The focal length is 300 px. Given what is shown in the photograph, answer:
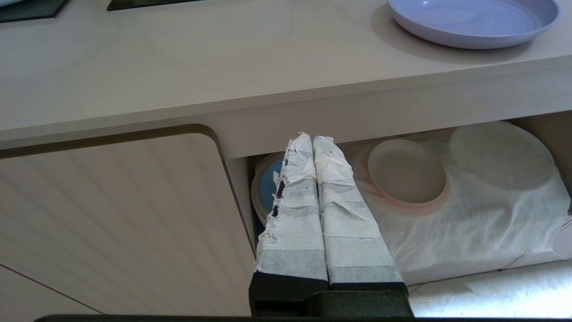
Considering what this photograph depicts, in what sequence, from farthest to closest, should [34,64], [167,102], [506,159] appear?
[506,159] → [34,64] → [167,102]

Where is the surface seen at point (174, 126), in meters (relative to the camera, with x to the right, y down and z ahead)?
(-0.124, -0.038, 0.330)

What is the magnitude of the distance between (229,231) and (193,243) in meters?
0.073

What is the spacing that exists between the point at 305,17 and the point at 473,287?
1063 millimetres

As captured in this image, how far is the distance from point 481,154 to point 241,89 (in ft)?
2.394

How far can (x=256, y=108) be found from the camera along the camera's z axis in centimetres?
32.6

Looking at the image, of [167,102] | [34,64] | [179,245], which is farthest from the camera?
[179,245]

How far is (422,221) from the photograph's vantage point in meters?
0.681

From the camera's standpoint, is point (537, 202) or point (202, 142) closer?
point (202, 142)

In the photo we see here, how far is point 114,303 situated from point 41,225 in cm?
35.5

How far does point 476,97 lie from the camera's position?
360 millimetres

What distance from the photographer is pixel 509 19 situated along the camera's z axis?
388 mm

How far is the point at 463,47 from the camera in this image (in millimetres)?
329

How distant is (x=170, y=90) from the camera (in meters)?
0.329

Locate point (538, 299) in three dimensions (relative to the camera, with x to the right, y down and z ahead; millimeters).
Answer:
(839, 463, 964)

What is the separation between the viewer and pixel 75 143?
0.338 meters

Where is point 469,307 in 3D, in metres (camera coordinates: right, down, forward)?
(0.610, 0.487, 0.964)

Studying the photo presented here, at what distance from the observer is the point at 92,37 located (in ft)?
1.396

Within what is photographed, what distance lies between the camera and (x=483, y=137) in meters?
0.807

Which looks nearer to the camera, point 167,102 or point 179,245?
point 167,102

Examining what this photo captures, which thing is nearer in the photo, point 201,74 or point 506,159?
point 201,74

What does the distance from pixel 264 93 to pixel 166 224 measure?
28.1cm

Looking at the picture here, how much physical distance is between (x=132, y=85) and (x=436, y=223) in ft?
2.212
